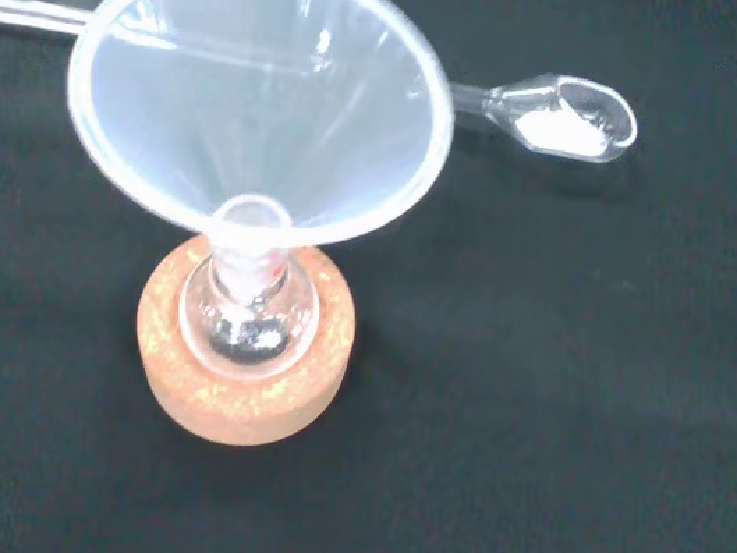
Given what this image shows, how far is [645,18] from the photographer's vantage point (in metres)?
0.455

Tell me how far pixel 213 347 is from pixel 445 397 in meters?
0.097

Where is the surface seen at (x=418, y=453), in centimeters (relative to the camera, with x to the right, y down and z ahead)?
(1.9, 6.8, 32.6)

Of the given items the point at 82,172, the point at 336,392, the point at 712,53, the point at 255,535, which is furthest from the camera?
the point at 712,53

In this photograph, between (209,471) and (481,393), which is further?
(481,393)

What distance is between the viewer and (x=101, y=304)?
13.23 inches

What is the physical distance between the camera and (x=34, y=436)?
1.014 feet

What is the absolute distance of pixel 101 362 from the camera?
0.325 meters

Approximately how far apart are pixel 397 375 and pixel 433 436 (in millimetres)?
28

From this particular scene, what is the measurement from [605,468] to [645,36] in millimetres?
238

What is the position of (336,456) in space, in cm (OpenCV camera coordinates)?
(-1.2, 6.8, 32.1)

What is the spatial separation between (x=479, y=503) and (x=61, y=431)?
0.155 m

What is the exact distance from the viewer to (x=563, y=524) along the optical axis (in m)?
0.321

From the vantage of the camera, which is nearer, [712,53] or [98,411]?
[98,411]

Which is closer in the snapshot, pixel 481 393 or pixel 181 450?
pixel 181 450

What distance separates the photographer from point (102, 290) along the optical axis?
13.32 inches

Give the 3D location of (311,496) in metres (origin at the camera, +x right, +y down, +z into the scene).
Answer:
(-0.021, 0.081, 0.313)

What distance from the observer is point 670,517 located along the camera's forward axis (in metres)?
0.328

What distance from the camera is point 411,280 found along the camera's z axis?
1.184 ft

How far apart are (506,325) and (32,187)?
20.4 cm

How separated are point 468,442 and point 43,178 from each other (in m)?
0.205

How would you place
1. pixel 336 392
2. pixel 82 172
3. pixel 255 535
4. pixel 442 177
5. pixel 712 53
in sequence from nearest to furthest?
pixel 255 535, pixel 336 392, pixel 82 172, pixel 442 177, pixel 712 53

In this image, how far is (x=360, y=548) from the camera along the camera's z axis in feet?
1.006
